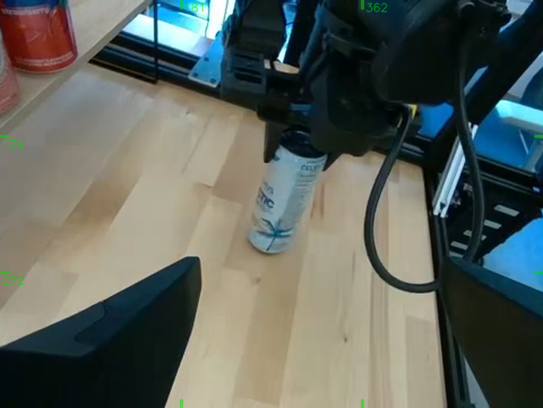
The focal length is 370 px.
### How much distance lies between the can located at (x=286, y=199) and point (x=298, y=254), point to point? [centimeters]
roughly 11.1 cm

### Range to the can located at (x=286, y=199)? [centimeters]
roughly 38.7 cm

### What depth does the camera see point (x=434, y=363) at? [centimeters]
roughly 42.4 cm

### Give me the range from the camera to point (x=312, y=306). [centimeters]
roughly 43.2 cm

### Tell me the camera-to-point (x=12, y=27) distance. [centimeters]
roughly 30.5 cm

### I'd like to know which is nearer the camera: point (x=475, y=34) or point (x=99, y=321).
point (x=99, y=321)

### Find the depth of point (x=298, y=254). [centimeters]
roughly 47.1 cm

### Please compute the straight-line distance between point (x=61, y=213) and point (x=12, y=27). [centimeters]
roughly 20.1 cm

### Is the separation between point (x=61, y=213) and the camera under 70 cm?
yes

